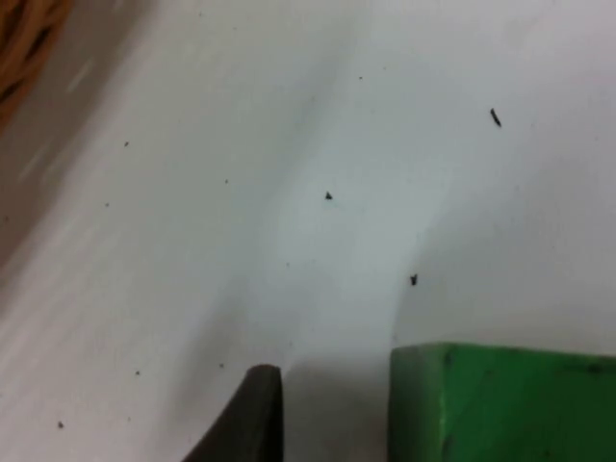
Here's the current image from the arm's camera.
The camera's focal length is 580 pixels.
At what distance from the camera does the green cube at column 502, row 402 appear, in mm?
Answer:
81
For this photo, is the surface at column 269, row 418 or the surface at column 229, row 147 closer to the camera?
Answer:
surface at column 269, row 418
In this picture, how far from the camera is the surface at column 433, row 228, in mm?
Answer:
137
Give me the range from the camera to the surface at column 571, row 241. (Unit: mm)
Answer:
137
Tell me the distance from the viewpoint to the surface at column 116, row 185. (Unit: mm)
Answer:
138
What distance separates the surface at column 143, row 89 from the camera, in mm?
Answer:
143
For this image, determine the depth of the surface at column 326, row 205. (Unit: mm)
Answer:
138
